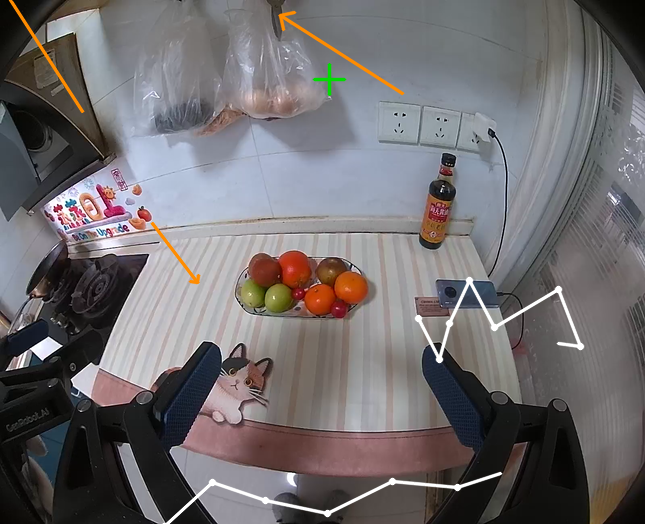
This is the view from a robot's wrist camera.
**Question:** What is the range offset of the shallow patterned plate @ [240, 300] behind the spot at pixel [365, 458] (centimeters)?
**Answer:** 18.7 centimetres

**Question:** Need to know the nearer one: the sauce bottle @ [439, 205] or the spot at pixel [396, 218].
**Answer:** the sauce bottle @ [439, 205]

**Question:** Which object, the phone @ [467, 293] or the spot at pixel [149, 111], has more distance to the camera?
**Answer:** the phone @ [467, 293]

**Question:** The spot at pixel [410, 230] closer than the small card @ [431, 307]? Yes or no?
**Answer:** no

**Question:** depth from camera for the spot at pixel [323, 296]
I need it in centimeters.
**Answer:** 45.9 centimetres

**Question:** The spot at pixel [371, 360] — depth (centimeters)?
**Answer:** 42.6 centimetres

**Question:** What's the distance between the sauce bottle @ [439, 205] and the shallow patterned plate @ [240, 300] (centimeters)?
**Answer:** 47.4 centimetres

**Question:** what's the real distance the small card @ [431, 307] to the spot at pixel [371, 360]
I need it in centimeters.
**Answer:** 17.5 centimetres

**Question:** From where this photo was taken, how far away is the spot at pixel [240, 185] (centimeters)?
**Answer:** 56.6 centimetres

